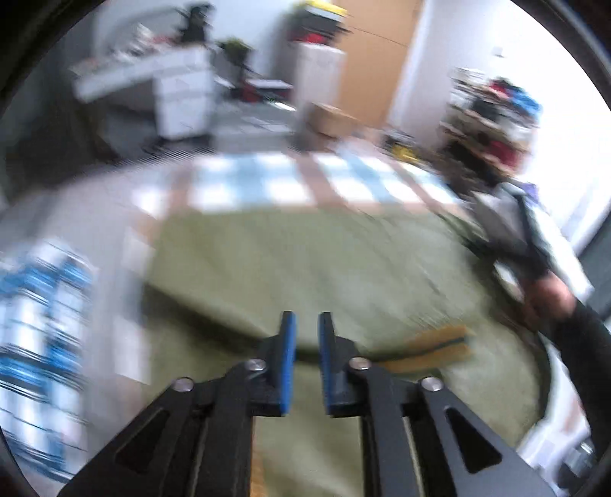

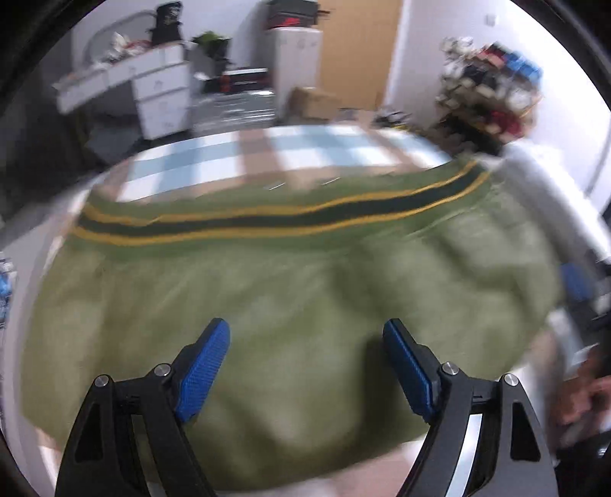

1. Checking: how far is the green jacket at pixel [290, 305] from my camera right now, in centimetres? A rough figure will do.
13
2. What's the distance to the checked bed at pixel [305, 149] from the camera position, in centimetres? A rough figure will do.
35
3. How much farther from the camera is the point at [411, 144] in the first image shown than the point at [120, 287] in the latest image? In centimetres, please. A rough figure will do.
144
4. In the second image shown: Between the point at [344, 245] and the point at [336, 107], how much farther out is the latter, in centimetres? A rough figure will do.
88
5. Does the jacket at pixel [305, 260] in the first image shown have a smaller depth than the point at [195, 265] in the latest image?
No.
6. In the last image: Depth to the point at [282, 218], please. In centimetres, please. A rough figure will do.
17
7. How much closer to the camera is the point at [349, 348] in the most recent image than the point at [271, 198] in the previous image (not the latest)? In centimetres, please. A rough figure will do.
24
